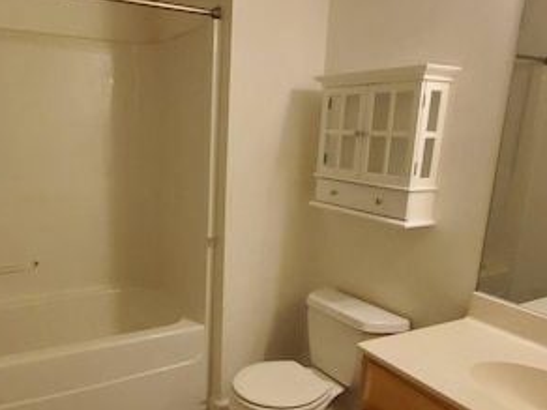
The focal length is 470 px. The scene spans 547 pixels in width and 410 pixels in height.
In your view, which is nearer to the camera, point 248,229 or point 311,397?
point 311,397

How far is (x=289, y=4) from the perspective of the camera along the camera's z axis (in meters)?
2.12

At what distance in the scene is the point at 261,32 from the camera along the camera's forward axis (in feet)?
6.72

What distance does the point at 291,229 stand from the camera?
231 cm

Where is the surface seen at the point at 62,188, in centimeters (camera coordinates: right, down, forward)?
(-118, -9, 247)

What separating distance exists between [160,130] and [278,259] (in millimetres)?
1018

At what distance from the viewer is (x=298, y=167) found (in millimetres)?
2270

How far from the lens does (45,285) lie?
2470 mm

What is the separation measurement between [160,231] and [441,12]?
5.62 feet

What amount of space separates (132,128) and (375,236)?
1.49 metres

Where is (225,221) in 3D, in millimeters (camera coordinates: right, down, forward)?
(-231, 81, 2094)

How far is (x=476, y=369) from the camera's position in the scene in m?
1.41

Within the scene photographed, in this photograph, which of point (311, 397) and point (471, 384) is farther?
point (311, 397)

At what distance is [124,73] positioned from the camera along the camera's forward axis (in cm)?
258

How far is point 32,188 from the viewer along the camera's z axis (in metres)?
2.37

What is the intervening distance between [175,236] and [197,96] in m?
0.75

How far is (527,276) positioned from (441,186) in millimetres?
401

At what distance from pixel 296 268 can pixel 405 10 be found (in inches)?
46.8

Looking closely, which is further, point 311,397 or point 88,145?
point 88,145

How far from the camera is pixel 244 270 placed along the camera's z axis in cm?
219

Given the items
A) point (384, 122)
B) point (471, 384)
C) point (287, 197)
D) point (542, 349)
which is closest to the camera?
point (471, 384)

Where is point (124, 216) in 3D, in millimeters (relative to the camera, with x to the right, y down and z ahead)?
(-905, 72, 2704)

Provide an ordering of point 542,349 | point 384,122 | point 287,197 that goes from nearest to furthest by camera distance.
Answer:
1. point 542,349
2. point 384,122
3. point 287,197
